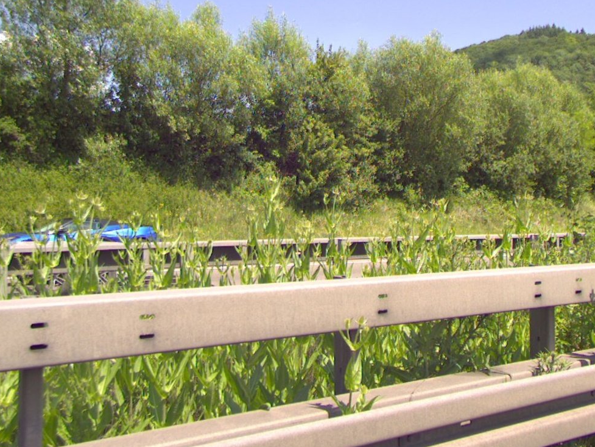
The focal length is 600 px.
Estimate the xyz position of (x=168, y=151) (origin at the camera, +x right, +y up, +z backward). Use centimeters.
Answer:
(-624, 334, -2855)

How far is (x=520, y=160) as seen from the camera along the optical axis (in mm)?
38983

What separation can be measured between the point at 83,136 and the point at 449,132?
19.3 metres

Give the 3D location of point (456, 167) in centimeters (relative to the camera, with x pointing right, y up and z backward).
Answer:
(1054, 360, -4060)

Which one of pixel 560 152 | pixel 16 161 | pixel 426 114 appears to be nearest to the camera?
pixel 16 161

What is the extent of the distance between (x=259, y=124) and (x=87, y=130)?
889 cm

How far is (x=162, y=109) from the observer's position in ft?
83.4

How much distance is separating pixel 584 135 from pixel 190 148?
30559 mm

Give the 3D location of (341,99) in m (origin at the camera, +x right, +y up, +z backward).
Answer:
(2.31, 6.31, -31.82)

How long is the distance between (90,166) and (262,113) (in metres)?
9.82

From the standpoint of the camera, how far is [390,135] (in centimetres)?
3380

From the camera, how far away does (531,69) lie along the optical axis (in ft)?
139

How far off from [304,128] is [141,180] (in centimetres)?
1073

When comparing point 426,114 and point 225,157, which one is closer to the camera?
point 225,157

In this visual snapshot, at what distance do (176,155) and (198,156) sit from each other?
1106mm

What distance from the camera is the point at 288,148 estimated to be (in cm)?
3232

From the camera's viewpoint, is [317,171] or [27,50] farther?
[317,171]

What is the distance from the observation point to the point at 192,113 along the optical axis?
29.5 metres

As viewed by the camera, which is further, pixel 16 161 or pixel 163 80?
pixel 163 80

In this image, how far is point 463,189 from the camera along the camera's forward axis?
122 ft

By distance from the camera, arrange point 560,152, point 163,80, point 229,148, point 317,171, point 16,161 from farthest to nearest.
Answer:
point 560,152 → point 229,148 → point 317,171 → point 163,80 → point 16,161

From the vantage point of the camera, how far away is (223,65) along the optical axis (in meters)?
27.9

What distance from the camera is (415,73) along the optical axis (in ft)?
115
